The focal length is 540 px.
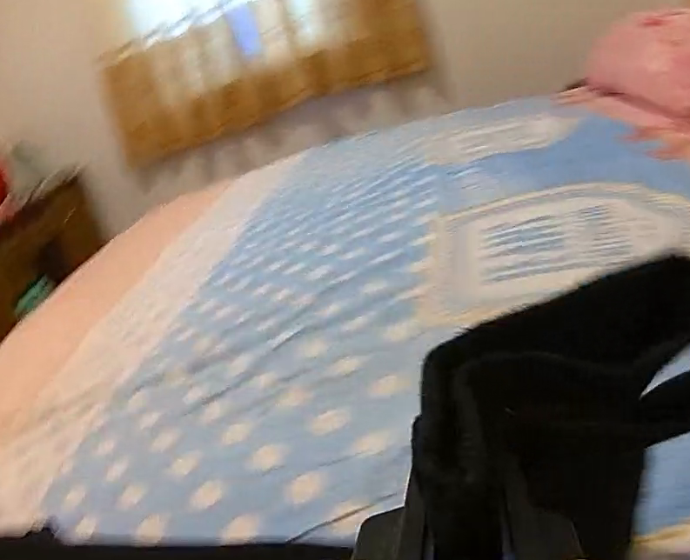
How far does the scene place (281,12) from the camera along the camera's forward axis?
2.154 meters

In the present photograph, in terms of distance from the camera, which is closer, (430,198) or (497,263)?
(497,263)

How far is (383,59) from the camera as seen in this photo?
85.76 inches

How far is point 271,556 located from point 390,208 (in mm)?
643

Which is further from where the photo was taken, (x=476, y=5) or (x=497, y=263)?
(x=476, y=5)

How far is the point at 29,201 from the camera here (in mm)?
2283

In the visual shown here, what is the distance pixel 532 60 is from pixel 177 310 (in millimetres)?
1949

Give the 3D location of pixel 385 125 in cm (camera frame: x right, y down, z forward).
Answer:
(16.5, -69.7, 234.9)

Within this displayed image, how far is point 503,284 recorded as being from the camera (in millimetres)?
528

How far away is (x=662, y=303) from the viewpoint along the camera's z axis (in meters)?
0.130

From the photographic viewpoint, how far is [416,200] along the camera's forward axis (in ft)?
2.797

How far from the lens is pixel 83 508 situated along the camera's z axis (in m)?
0.435

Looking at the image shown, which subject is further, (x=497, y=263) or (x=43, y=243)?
(x=43, y=243)

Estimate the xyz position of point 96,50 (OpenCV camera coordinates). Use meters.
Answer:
(-1.310, -1.163, 2.330)

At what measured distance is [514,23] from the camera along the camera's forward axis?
2039 mm

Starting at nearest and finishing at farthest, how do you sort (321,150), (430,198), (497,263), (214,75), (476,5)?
(497,263)
(430,198)
(321,150)
(476,5)
(214,75)

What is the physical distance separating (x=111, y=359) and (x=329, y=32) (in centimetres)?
188.2

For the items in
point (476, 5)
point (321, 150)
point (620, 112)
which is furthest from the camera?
point (476, 5)

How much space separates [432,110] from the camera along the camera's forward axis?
7.475ft

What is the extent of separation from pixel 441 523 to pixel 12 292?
8.483 feet

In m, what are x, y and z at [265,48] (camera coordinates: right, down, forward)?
(-0.391, -1.032, 2.231)

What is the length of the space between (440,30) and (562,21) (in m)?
0.531

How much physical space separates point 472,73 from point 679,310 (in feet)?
7.496
